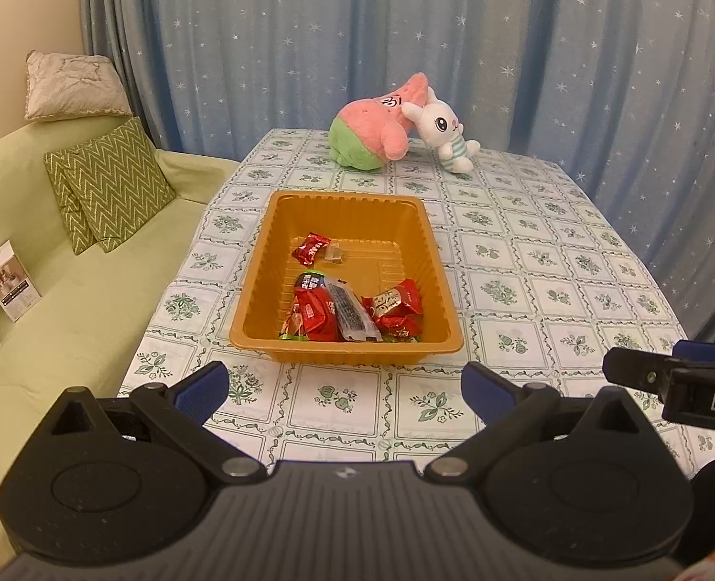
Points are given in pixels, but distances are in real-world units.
* **Distance (pixel 467,317, pixel 500,53):** 27.4 inches
* **Distance (pixel 566,274, pixel 625,201):** 26.3 inches
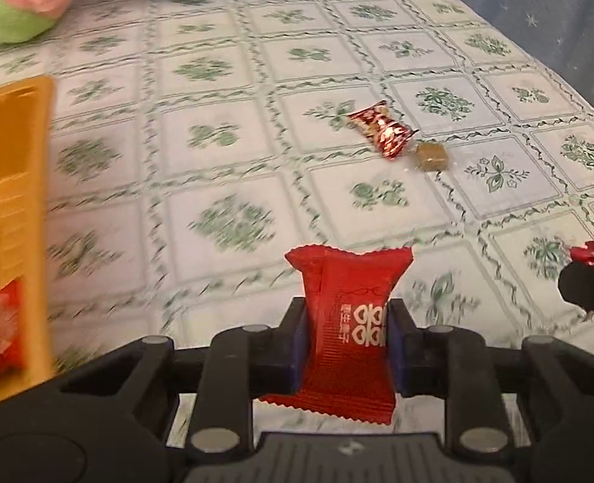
* **Distance (pixel 260,301, pixel 98,305):** 3.8 inches
* **Distance (pixel 569,117, pixel 470,186):** 6.5 inches
